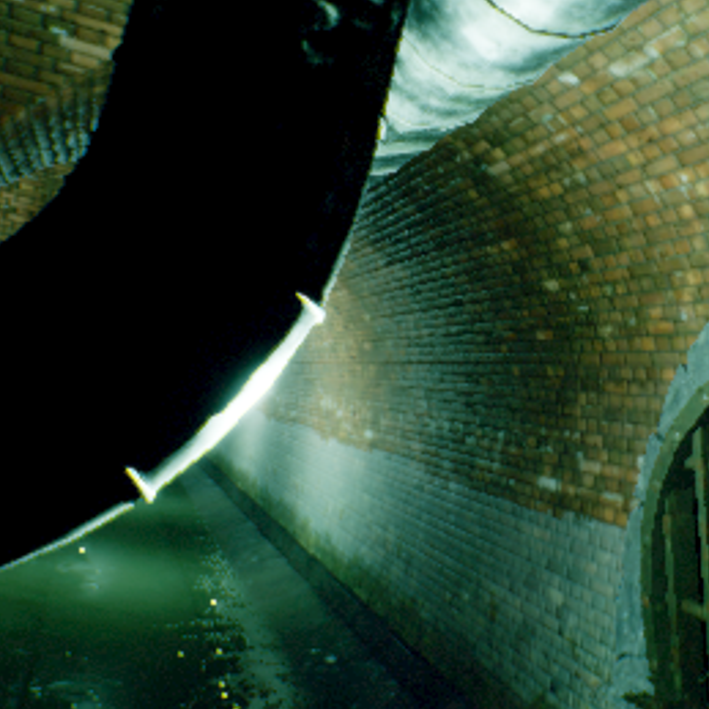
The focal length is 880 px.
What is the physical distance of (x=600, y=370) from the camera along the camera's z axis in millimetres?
5788

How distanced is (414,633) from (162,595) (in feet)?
16.3

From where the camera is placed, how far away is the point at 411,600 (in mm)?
8856

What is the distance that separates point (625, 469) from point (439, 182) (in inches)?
103

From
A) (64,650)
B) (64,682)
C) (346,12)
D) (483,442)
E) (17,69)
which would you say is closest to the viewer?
(346,12)

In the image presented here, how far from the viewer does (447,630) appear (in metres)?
7.88

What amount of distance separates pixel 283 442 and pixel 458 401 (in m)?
8.48

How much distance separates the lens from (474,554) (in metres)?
7.60

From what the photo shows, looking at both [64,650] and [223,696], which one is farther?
[64,650]

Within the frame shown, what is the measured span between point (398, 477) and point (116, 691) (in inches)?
128

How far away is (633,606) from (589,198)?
7.76 feet

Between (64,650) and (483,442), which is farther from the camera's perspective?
(64,650)

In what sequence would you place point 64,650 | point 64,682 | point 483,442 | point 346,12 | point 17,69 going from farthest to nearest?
point 64,650 → point 64,682 → point 483,442 → point 17,69 → point 346,12

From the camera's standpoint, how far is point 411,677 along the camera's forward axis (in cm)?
819

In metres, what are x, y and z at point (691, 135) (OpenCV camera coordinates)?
(1.64, -1.06, 3.95)

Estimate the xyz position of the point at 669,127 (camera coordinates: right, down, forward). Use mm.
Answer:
(1559, -1123, 4039)

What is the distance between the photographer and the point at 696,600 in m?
4.13

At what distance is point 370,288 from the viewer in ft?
33.7

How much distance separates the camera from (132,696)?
8659mm

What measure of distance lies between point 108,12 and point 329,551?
843cm

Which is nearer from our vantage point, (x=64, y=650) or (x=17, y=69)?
(x=17, y=69)

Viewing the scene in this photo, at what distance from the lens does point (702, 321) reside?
4.59 meters

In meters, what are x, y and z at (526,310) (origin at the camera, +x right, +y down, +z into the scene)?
(1.37, -0.34, 6.68)
